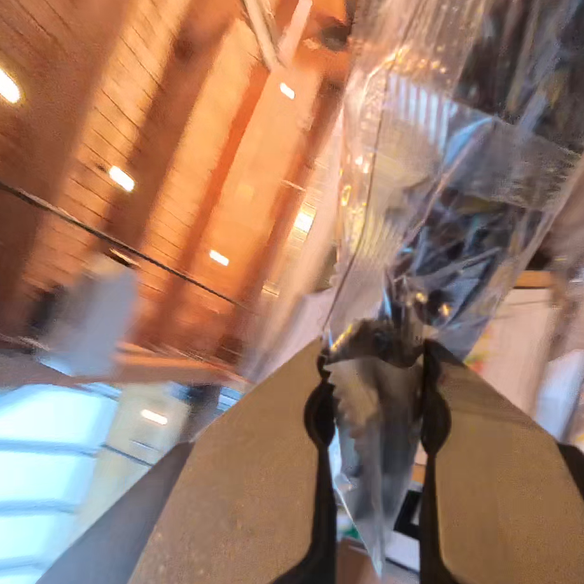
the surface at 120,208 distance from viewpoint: 193.5in
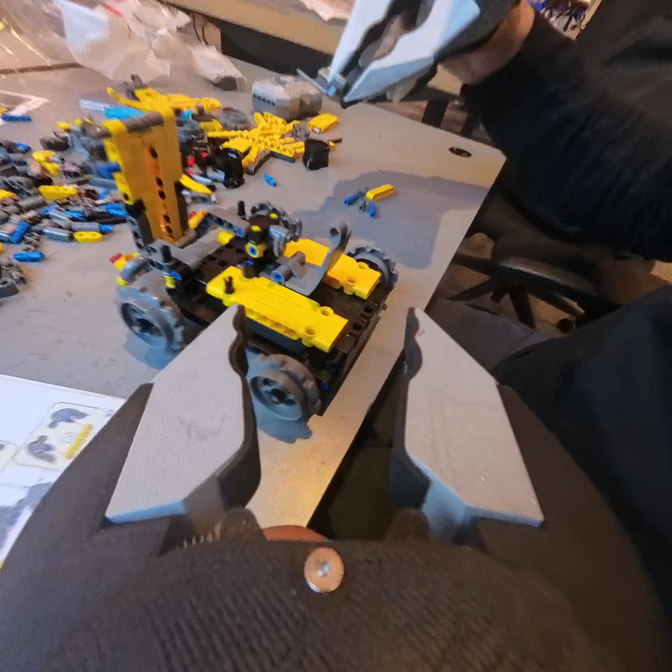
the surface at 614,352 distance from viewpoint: 7.9in
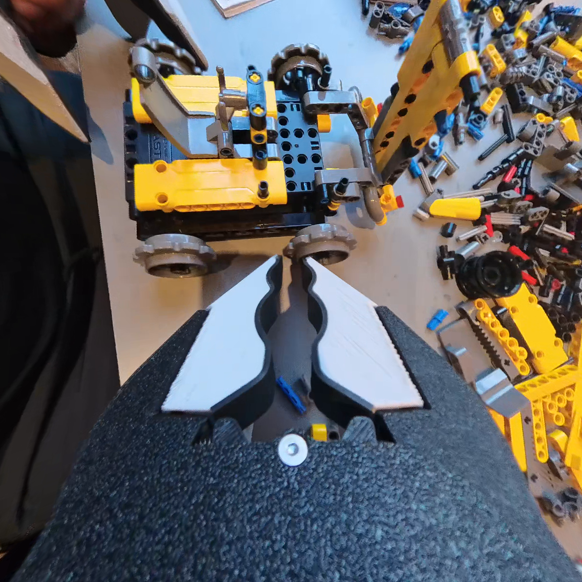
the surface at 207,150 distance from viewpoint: 4.9in
